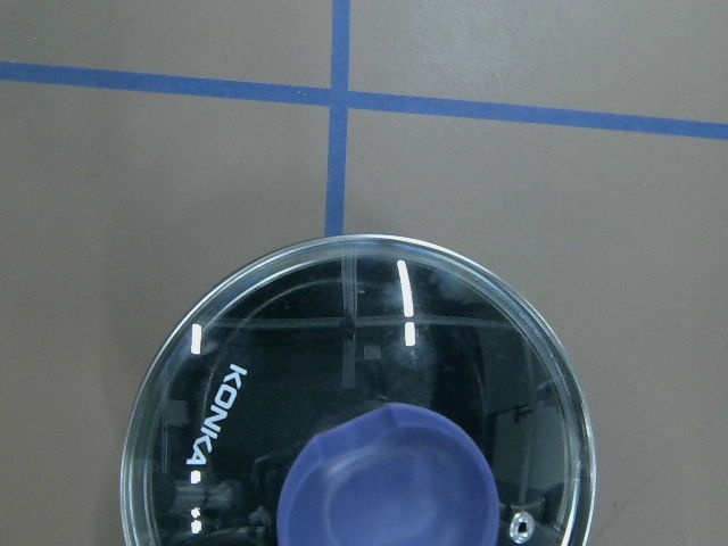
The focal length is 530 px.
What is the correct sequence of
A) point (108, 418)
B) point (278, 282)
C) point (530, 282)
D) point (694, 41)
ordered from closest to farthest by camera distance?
point (278, 282), point (108, 418), point (530, 282), point (694, 41)

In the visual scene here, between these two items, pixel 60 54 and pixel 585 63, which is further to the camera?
pixel 585 63

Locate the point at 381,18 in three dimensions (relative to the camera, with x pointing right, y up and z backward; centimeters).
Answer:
(1.0, 14.7, -30.1)

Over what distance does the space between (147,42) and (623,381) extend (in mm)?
326

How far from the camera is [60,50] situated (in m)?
0.28

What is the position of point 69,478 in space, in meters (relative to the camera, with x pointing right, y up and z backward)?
(-0.147, -0.102, -0.264)

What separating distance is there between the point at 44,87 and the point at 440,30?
0.22 metres

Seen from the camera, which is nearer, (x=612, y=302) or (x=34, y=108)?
(x=34, y=108)

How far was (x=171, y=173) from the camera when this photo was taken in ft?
0.92

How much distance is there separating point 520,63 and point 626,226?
0.376ft

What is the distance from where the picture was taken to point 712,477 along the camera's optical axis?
306mm

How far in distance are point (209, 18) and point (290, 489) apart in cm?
25.5

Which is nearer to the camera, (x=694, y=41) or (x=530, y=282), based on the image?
(x=530, y=282)

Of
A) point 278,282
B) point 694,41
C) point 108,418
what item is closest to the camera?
point 278,282

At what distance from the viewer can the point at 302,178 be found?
0.29 m

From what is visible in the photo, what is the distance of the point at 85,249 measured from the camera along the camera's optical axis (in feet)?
0.90

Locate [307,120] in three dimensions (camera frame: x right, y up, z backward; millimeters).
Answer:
(-31, 86, -292)

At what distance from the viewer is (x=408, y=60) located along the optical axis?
30.1 cm

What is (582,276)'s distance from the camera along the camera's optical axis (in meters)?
0.30

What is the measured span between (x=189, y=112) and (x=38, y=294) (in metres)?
0.12

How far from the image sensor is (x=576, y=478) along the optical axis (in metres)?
0.21

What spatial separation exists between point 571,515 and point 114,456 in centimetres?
21.7

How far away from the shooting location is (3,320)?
0.27 meters
